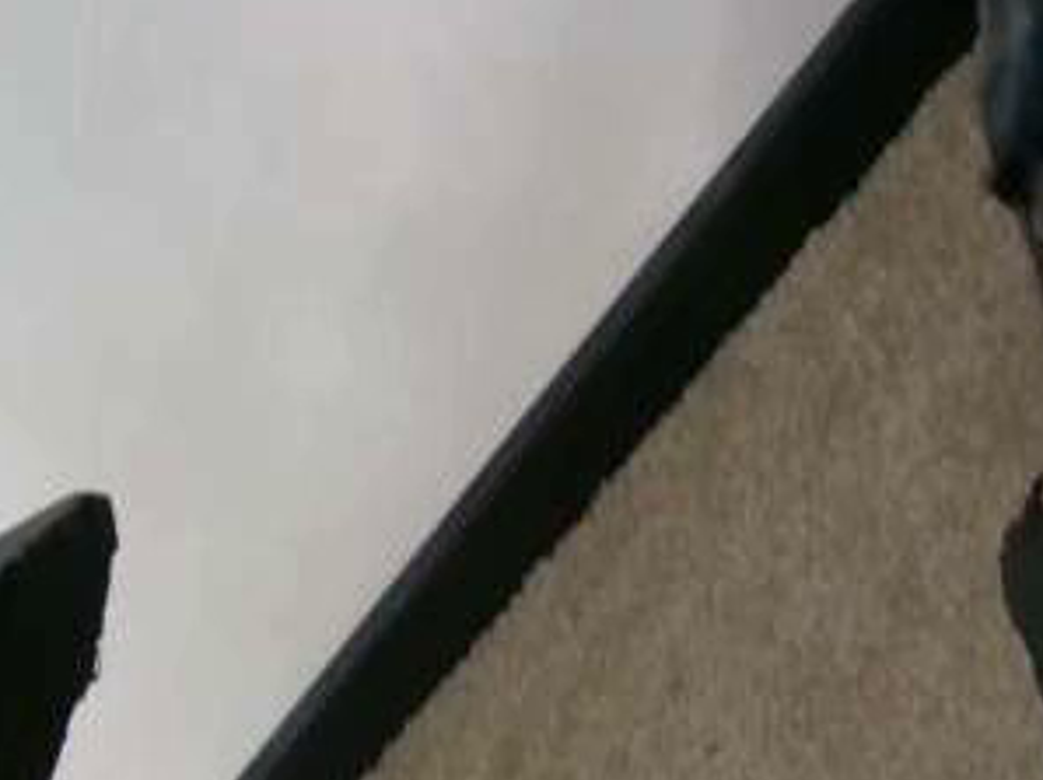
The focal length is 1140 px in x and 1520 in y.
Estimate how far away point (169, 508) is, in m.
0.447
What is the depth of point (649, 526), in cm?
47.8
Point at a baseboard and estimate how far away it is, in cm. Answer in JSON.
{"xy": [502, 533], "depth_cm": 49.6}
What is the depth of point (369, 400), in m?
0.452
